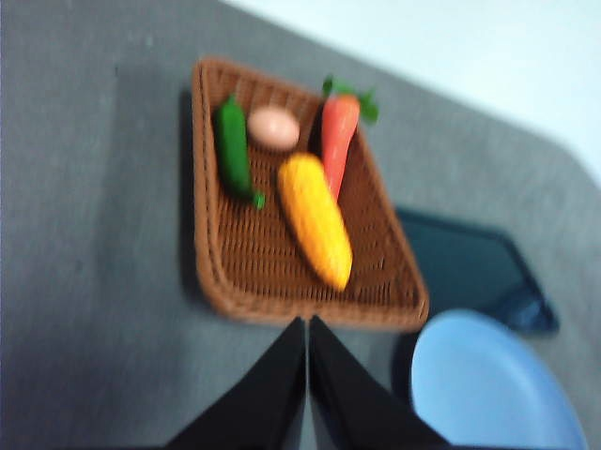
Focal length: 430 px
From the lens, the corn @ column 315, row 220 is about 15.0 in away.
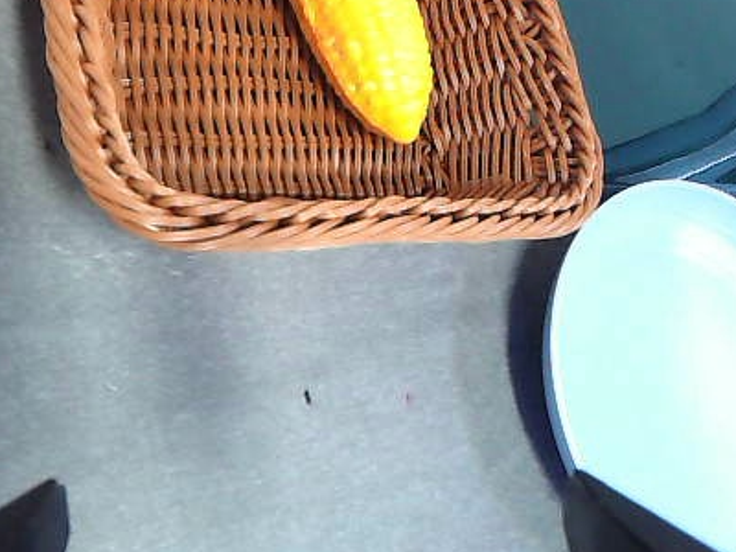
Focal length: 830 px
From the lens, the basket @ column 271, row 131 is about 12.6 in away.
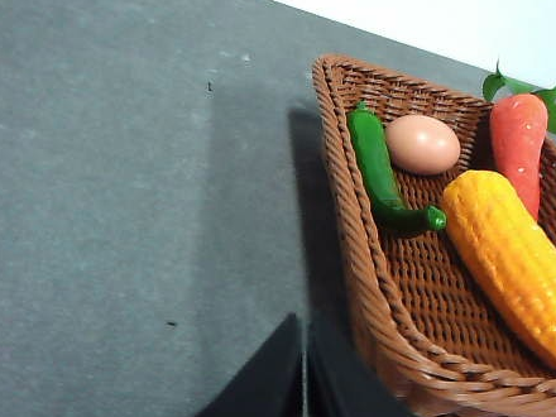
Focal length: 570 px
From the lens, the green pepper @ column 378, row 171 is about 14.4 in away.
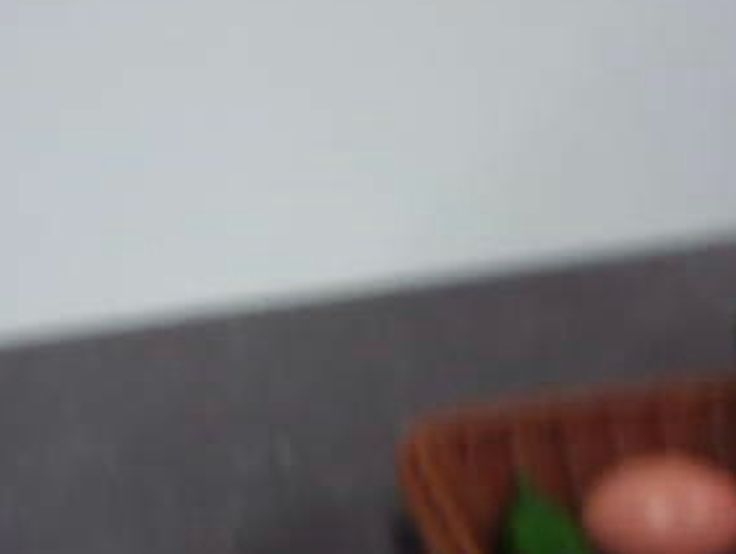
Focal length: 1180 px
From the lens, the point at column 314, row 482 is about 22.5 in away.
